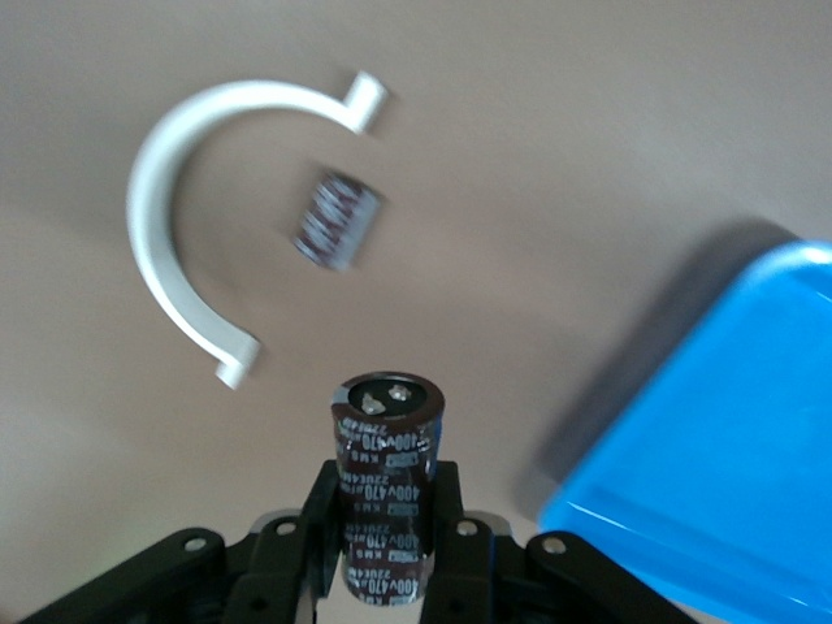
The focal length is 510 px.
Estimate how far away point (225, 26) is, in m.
0.252
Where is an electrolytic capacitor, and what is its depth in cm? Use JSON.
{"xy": [386, 501], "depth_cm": 13.0}
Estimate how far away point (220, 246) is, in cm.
30.1
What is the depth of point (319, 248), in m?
0.270
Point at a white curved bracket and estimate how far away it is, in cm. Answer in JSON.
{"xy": [152, 211], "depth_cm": 27.8}
